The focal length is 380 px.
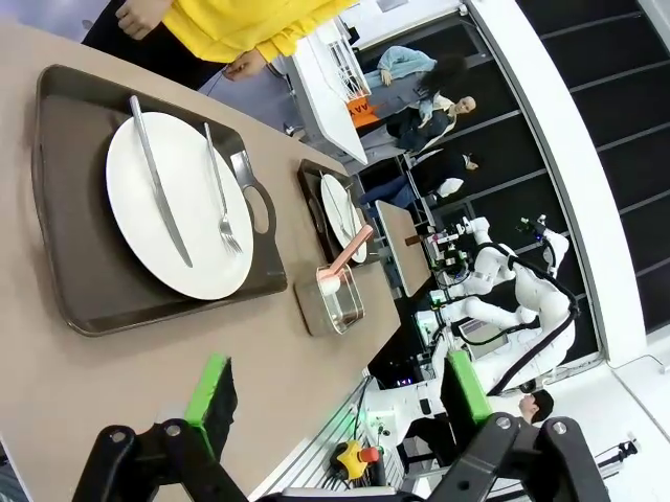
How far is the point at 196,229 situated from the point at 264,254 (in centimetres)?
15.2

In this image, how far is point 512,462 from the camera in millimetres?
91

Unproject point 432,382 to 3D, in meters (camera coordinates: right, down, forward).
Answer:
(0.294, 0.369, 1.056)

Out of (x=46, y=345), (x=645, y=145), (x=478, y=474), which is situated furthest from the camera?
(x=645, y=145)

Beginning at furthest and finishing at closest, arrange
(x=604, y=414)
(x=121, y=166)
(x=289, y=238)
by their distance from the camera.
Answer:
(x=604, y=414), (x=289, y=238), (x=121, y=166)

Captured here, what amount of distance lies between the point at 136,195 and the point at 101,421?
240 mm

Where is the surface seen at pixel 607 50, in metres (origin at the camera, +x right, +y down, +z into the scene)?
(3.508, -2.640, 3.421)

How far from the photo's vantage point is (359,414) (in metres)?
1.055

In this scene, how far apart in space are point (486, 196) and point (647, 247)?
2193 millimetres

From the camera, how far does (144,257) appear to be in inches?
14.03

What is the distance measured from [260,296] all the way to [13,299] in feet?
1.108

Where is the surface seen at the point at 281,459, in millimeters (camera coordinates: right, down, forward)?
(-71, 277, 467)

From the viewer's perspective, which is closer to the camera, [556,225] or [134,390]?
[134,390]

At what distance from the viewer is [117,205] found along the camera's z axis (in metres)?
0.341

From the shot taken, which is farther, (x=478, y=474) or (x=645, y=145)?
(x=645, y=145)

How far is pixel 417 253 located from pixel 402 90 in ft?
4.481

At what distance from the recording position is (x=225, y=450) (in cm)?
38.6

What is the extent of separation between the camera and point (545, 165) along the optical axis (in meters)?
4.034

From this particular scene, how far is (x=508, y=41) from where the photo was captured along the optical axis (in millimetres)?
3909

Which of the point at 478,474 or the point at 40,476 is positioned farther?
the point at 40,476

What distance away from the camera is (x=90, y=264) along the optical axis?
309 mm

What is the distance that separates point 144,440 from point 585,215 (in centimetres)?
472.5

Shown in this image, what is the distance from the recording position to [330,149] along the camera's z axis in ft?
4.687
